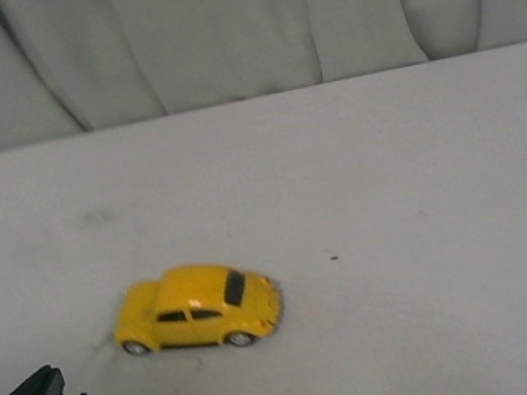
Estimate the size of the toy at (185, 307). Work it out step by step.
Physical size ≈ 10.2 cm
Edge pixels: (121, 313), (280, 300)
Size in the image = √((280 − 121)² + (313 − 300)²) = 160 px
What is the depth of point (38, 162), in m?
0.60
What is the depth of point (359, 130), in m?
0.51
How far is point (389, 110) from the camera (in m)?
0.51
